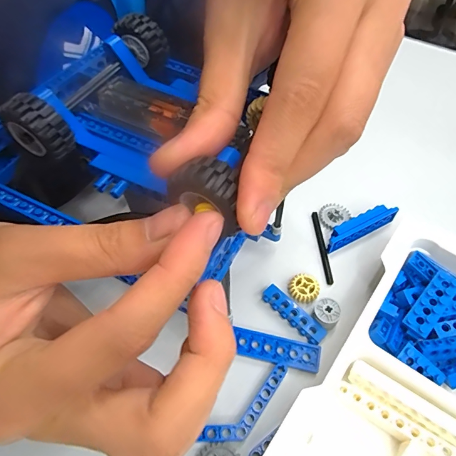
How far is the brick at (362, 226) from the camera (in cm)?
28.0
